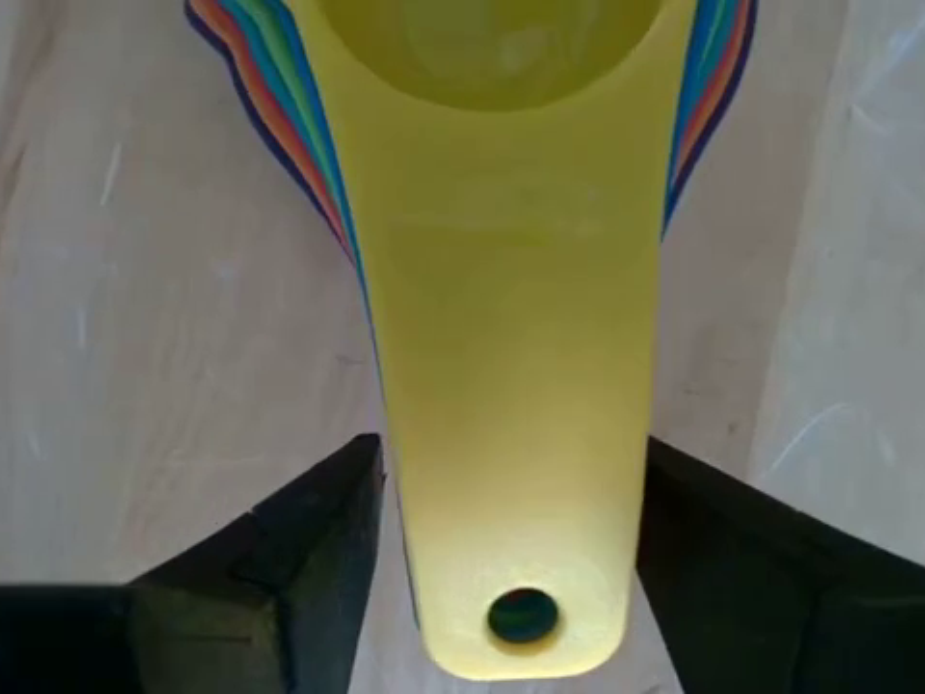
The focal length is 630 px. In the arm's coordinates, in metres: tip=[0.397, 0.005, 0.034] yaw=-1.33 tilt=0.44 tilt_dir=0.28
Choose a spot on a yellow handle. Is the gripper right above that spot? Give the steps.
Yellow handle: pixel (513, 386)
Going straight down, the gripper lands at: (496, 457)
Offset right in the picture ≈ -0.001 m
Offset up in the picture ≈ 0.012 m
Picture right, in the arm's axes = (cos(yaw), sin(yaw)) = (cos(-1.33), sin(-1.33)) = (0.238, -0.971)
Picture up, in the arm's axes = (-sin(yaw), cos(yaw)) = (0.971, 0.238)
Move = offset right × picture right + offset up × picture up = -0.001 × (0.238, -0.971) + 0.012 × (0.971, 0.238) = (0.011, 0.004) m
Target = tip + move = (0.397, 0.005) + (0.011, 0.004) = (0.408, 0.009) m
Length of the move = √(0.011² + 0.004²) = 0.012 m
Lined up (within 0.02 m)? 0.012 < 0.02, so yes
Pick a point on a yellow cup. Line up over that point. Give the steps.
Yellow cup: pixel (490, 39)
Going straight down, the gripper lands at: (496, 457)
Offset right in the picture ≈ -0.004 m
Offset up in the picture ≈ 0.042 m
Picture right, in the arm's axes = (cos(yaw), sin(yaw)) = (cos(-1.33), sin(-1.33)) = (0.238, -0.971)
Picture up, in the arm's axes = (-sin(yaw), cos(yaw)) = (0.971, 0.238)
Move = offset right × picture right + offset up × picture up = -0.004 × (0.238, -0.971) + 0.042 × (0.971, 0.238) = (0.040, 0.014) m
Target = tip + move = (0.397, 0.005) + (0.040, 0.014) = (0.437, 0.019) m
Length of the move = √(0.040² + 0.014²) = 0.042 m
Already lined up (within 0.02 m)? 0.042 ≥ 0.02, so no
